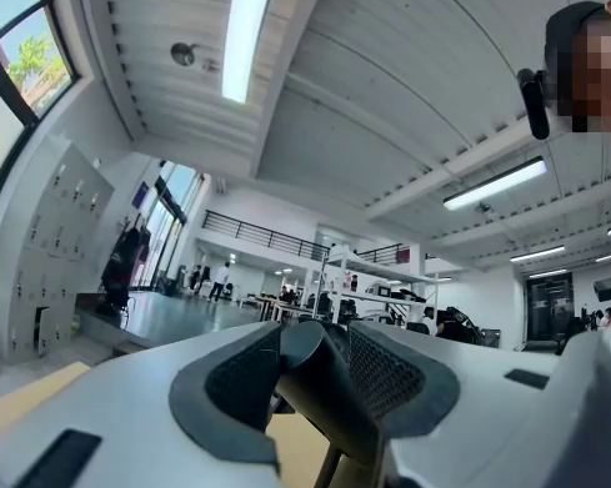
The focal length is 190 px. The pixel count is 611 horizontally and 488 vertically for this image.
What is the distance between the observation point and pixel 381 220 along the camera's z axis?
3.168m

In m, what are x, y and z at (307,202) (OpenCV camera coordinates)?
(0.036, -0.618, 2.770)

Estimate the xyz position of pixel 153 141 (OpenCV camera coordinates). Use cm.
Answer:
(-221.1, -143.2, 206.4)

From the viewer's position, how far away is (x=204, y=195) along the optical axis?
4.190m

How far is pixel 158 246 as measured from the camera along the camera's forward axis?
3770 millimetres

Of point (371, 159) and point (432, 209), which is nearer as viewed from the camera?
point (371, 159)

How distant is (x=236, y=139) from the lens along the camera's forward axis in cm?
204.0

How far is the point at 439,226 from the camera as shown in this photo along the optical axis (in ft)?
9.870

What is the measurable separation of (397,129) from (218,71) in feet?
5.682

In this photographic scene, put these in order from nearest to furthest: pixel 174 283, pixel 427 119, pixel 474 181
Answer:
pixel 427 119, pixel 474 181, pixel 174 283

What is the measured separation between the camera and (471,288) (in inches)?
149.09

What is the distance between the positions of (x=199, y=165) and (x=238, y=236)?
2383mm

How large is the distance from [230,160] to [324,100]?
1.515 meters

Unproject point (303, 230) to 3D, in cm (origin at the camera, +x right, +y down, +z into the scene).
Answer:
(-6.4, -35.2, 480.5)

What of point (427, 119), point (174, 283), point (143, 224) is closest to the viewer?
point (427, 119)

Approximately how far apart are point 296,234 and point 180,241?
114.20 inches

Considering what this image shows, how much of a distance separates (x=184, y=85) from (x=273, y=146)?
1.179 metres

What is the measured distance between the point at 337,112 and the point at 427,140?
36.46 inches

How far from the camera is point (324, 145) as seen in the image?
6.250 feet

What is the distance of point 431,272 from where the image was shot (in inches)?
171.42

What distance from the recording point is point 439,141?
4.776 ft

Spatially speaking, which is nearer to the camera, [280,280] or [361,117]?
[361,117]

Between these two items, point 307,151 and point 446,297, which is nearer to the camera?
point 307,151
